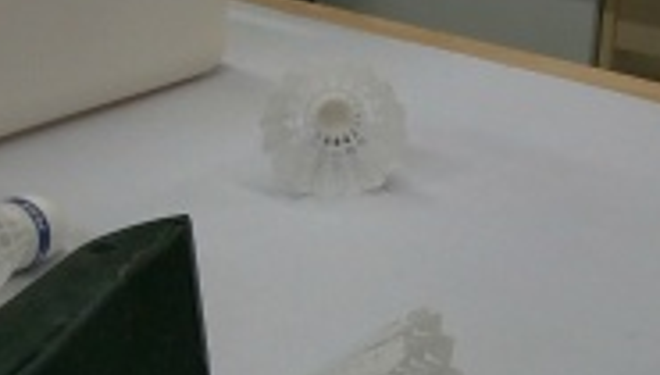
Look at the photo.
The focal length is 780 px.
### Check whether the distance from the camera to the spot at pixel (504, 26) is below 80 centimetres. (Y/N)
N.

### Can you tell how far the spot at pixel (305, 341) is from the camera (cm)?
26.3 centimetres.

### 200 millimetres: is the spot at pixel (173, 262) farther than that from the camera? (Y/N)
N.

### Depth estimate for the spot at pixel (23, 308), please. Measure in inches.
3.1 inches.

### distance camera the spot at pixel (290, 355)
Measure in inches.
10.1 inches.

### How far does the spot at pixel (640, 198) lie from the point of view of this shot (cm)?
33.6 centimetres.

